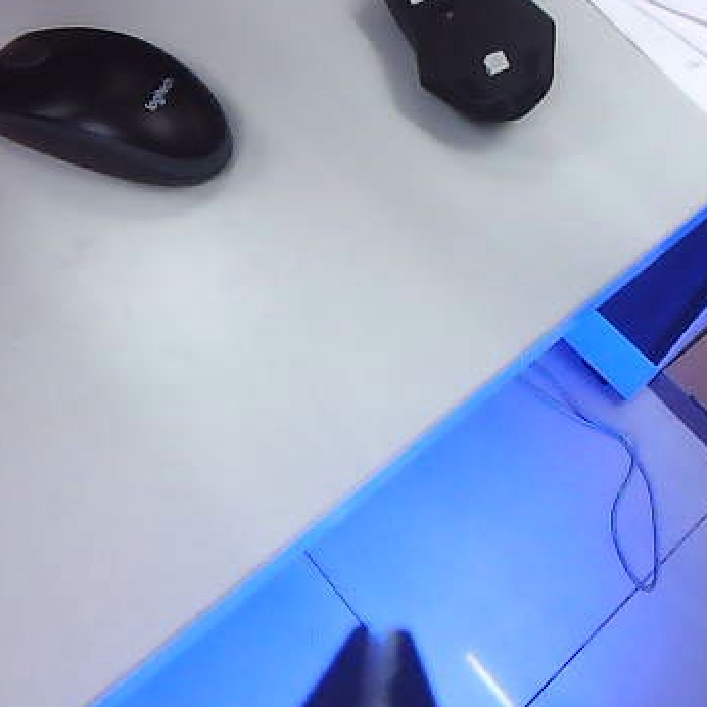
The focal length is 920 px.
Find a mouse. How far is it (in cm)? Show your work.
Location: (101, 101)
Endpoints: (84, 167), (128, 35)
Size in the image = sqrt((128 - 84)^2 + (167 - 35)^2) = 139 px
True size ≈ 6.1 cm
Depth = focal length * true size / size in the image = 920 * 6.1 / 139 = 40.4 cm
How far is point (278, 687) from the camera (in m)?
1.00
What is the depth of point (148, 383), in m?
0.36
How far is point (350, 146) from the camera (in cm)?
44.5
